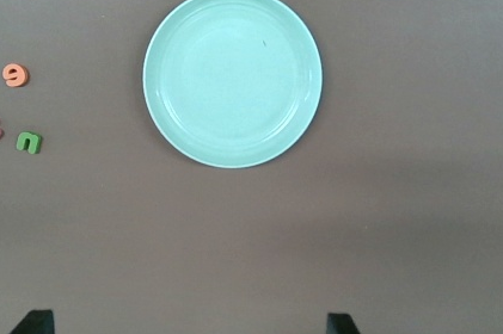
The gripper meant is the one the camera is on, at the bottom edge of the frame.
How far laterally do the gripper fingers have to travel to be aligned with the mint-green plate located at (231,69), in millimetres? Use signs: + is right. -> 21
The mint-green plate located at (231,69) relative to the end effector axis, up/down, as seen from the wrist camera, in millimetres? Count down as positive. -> -115
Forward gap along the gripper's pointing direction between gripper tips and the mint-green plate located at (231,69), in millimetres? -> 383
